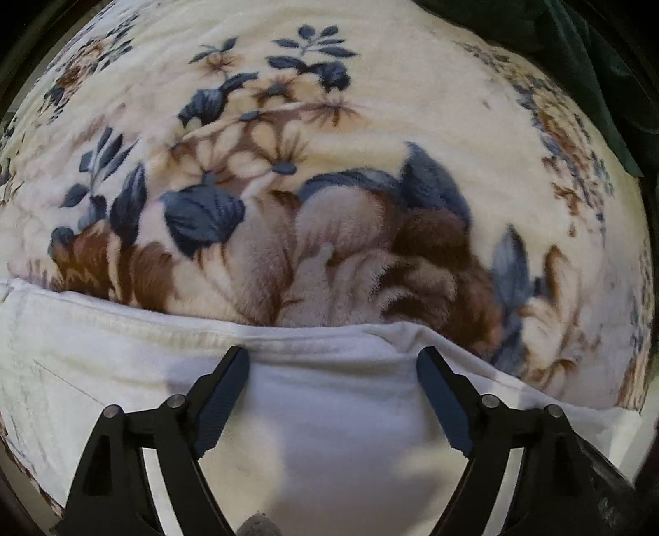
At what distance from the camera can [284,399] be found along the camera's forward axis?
3.99 inches

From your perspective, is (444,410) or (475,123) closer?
(444,410)

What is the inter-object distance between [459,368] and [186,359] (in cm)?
13.0

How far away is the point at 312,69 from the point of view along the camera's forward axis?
119mm

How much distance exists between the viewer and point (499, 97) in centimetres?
12.6

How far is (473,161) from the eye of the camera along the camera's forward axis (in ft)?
0.391

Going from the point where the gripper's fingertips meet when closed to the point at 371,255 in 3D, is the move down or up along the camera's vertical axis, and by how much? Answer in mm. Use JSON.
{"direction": "up", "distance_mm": 45}

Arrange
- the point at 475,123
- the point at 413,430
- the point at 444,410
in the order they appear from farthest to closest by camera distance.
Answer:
the point at 475,123 → the point at 413,430 → the point at 444,410

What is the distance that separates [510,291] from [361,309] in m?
0.087

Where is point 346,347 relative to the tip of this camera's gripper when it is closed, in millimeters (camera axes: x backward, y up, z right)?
(26, 5, 8)

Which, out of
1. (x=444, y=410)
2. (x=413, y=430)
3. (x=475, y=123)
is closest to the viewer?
(x=444, y=410)

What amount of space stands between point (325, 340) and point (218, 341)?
0.156 feet

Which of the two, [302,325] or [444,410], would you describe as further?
[302,325]

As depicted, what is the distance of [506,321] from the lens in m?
0.112

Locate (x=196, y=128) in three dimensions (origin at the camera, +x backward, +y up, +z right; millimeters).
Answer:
(-110, 85, -75)

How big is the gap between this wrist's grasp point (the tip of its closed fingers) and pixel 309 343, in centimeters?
2.8

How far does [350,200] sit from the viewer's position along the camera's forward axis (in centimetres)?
11.4

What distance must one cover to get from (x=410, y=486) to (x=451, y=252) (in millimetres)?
128

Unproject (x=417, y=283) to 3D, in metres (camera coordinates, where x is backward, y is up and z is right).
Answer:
(-0.112, -0.003, 0.041)

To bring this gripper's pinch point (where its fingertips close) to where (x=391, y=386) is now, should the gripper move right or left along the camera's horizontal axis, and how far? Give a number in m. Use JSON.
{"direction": "right", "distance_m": 0.029}

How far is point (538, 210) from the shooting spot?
0.119 m

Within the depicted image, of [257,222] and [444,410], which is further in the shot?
[257,222]

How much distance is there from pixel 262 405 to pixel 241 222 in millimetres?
83

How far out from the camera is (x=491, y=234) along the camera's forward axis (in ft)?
0.380

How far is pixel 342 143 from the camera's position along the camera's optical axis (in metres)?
0.116

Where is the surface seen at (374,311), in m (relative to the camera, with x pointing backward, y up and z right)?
(-0.110, -0.015, 0.020)

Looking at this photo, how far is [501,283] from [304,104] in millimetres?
146
